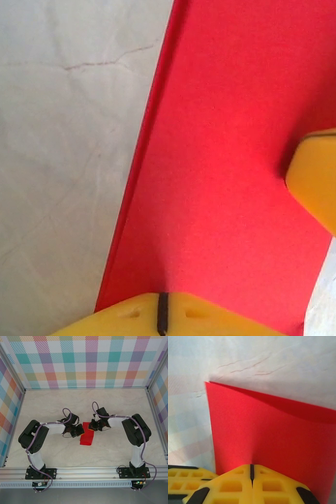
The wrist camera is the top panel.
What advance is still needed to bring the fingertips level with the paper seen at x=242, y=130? About 1.6 cm, forward only.
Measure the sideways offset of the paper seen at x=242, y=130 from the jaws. Close to 1.9 cm right.
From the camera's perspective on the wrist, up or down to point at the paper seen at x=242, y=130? Up, in its own frame.
